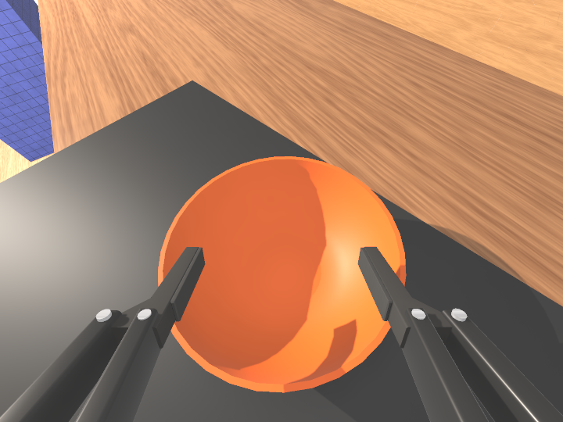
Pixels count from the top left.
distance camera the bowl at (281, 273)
19.2 cm

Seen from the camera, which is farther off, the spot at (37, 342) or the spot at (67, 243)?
the spot at (67, 243)

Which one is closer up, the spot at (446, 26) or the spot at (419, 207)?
the spot at (419, 207)

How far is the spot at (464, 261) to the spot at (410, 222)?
4.8 cm

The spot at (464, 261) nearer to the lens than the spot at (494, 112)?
yes

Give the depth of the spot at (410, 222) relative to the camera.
21.1 cm

